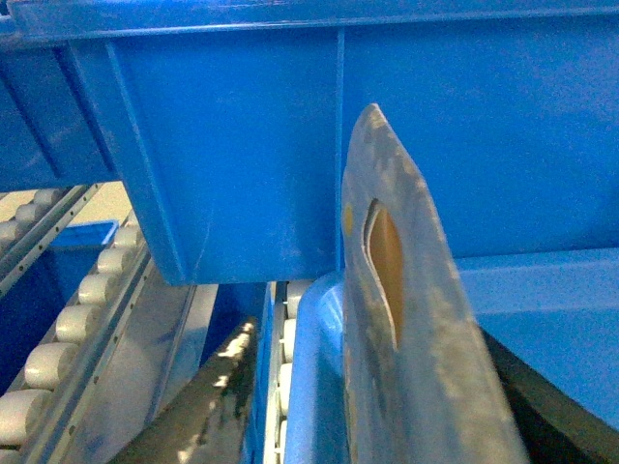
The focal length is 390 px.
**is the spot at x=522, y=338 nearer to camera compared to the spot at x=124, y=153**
No.

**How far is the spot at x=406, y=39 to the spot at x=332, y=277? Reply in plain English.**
My estimate is 13.7 cm.

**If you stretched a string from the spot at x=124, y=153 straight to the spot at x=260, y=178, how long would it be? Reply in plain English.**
Roughly 6.9 cm in a straight line.

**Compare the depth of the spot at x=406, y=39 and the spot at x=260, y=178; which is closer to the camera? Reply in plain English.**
The spot at x=406, y=39 is nearer the lens.

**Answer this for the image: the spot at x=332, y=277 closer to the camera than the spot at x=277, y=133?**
No.

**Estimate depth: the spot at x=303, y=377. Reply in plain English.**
I'd say 19.0 cm.

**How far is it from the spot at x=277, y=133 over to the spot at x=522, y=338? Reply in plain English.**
That's roughly 18.8 cm.

